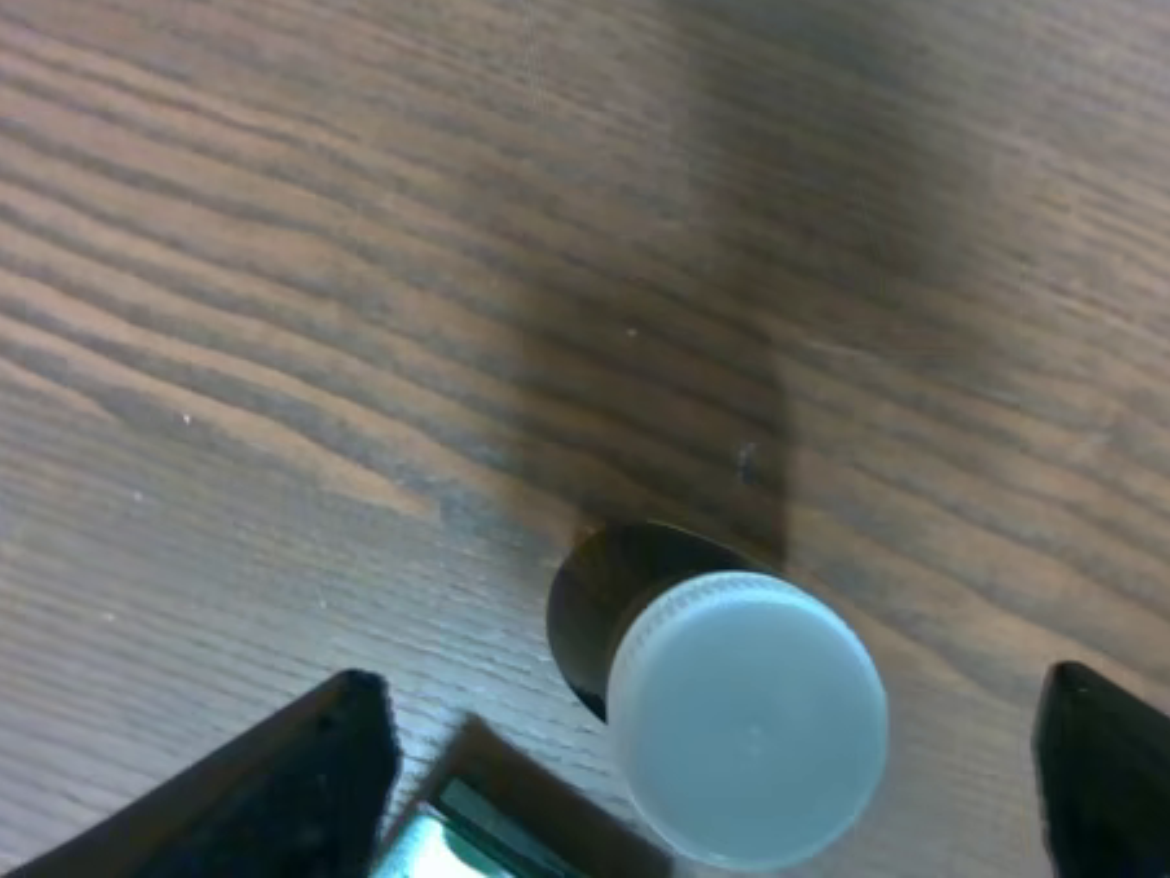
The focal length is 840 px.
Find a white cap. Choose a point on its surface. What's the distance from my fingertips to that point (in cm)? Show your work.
Where the fingertips would meet: pixel (687, 712), depth ≈ 9.5 cm
White cap: pixel (749, 718), depth ≈ 8.7 cm
Ahead = object depth − fingertip depth = 8.7 − 9.5 = -0.8 cm
Right of the fingertips ≈ 0.6 cm
Down from the fingertips ≈ -0.2 cm
Straight-line distance = √(ahead² + right² + down²) = √((-0.8)² + 0.6² + (-0.2)²) = 1.0 cm
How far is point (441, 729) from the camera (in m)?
0.189
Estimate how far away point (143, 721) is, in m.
0.183
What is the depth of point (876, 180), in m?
0.215
